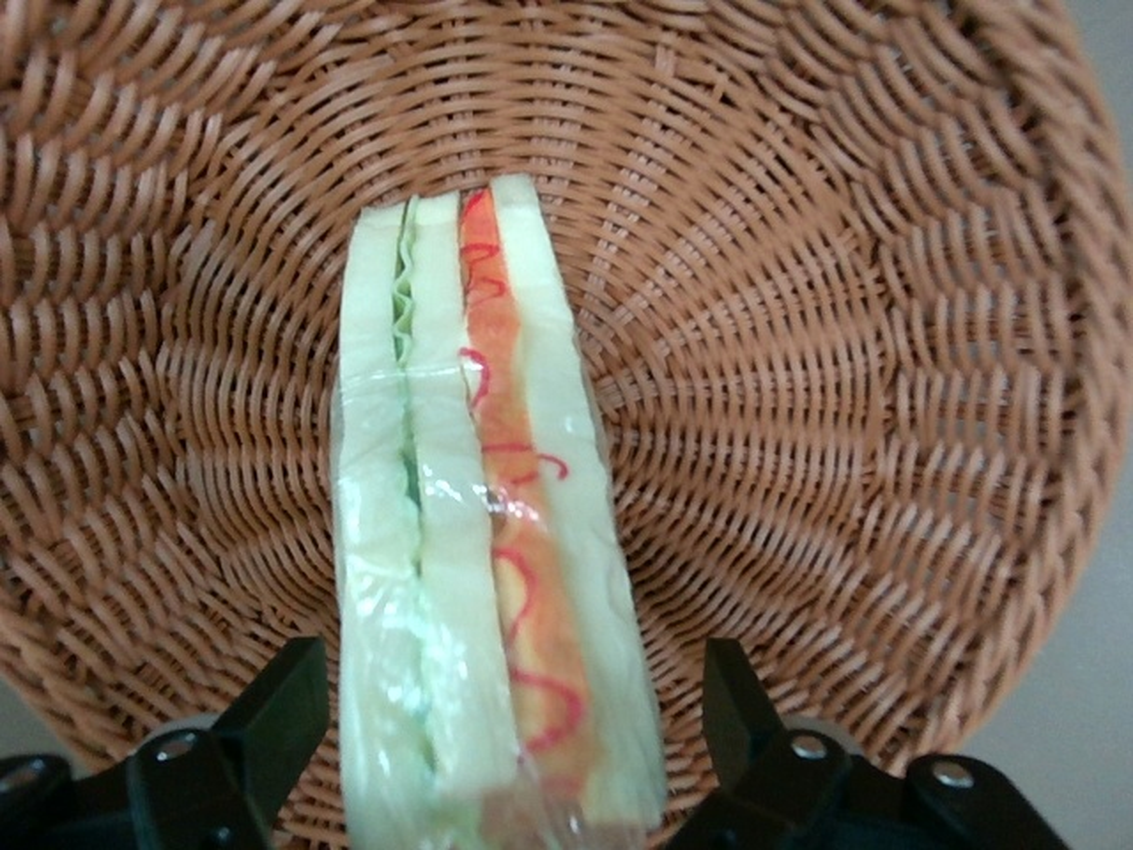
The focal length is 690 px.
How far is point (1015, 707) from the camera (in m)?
0.246
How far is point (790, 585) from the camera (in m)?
0.222
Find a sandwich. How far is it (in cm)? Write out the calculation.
Position in the image: (477, 533)
Opposite edges: (336, 518), (612, 511)
Size in the image = √((612 − 336)² + (518 − 511)²) = 276 px
Real size ≈ 5.1 cm
Distance from the camera = focal length × real size / size in the image = 690 × 5.1 / 276 = 12.7 cm
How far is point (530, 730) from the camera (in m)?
0.106
